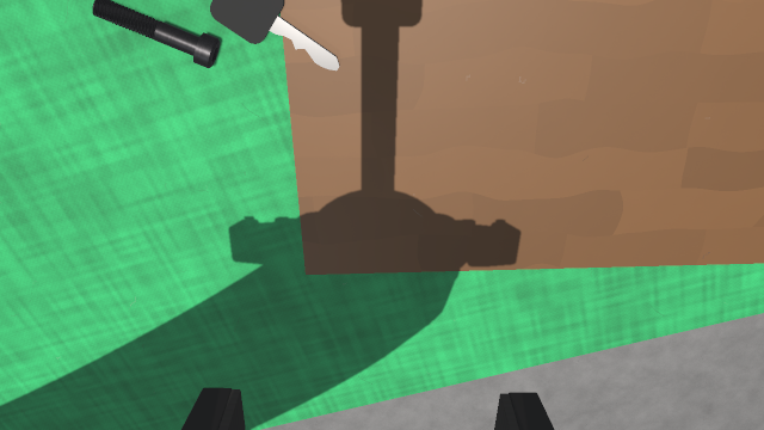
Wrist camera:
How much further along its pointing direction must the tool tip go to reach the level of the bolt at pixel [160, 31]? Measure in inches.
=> 4.3in.
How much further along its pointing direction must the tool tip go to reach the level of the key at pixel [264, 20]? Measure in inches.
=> 4.6in.
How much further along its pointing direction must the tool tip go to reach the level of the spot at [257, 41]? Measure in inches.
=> 4.6in.
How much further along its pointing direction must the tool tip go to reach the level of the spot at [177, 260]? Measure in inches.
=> 4.8in.
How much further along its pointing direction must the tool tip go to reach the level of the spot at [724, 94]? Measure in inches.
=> 4.9in.
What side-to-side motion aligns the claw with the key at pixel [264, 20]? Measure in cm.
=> 4.3cm to the left.
